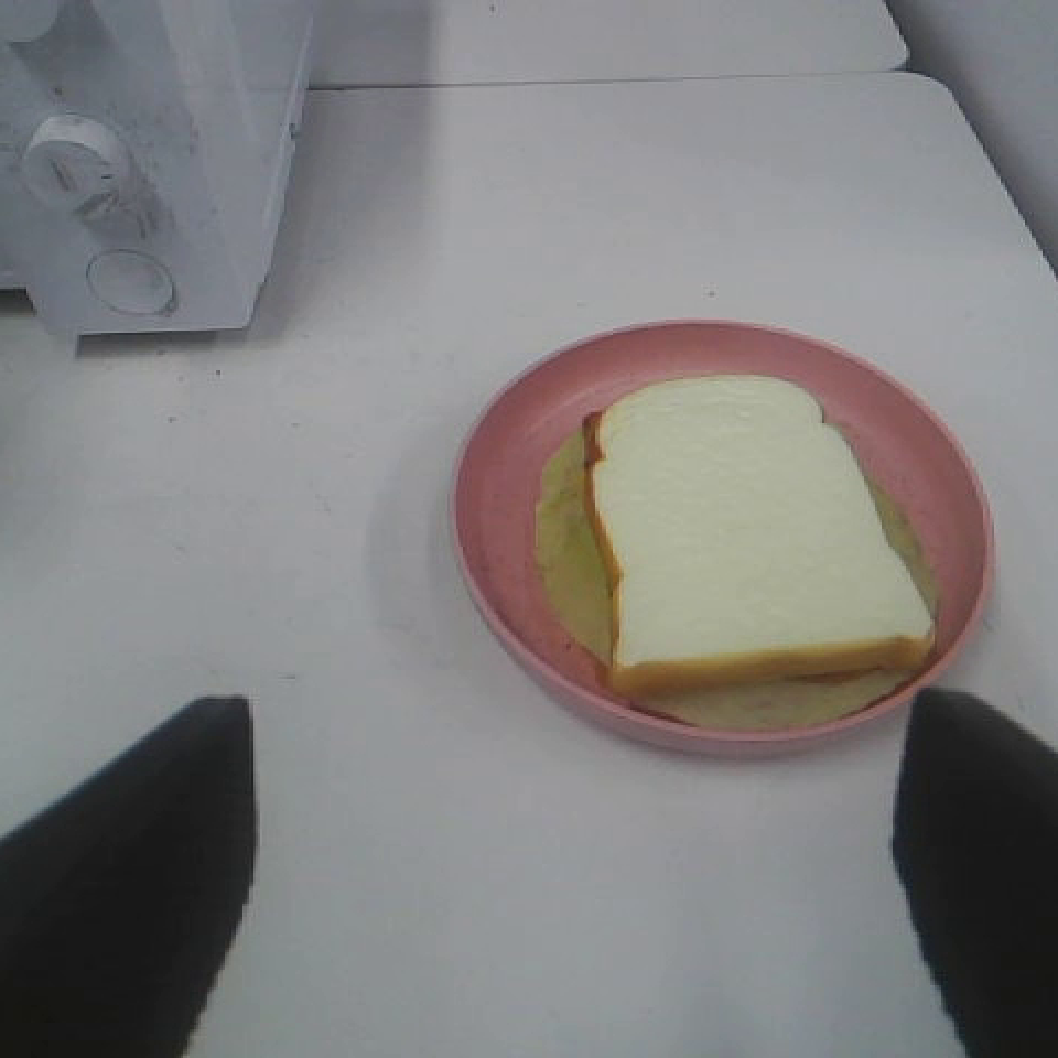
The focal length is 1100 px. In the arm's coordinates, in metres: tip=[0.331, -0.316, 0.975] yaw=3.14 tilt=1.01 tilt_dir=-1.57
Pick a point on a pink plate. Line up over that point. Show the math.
Pink plate: pixel (505, 411)
Spot straight below the gripper: below the image
Error right in the image ≈ -0.022 m
Error up in the image ≈ 0.255 m
Image right, in the arm's axes = (cos(yaw), sin(yaw)) = (cos(3.14), sin(3.14)) = (-1.000, 0.002)
Image up, in the arm's axes = (-sin(yaw), cos(yaw)) = (-0.002, -1.000)
Move = error right × image right + error up × image up = -0.022 × (-1.000, 0.002) + 0.255 × (-0.002, -1.000) = (0.021, -0.255) m
New position = tip + move = (0.331, -0.316) + (0.021, -0.255) = (0.352, -0.571) m
Distance to move = √(0.021² + (-0.255)²) = 0.256 m
Already lined up (within 0.02 m)? 0.256 ≥ 0.02, so no
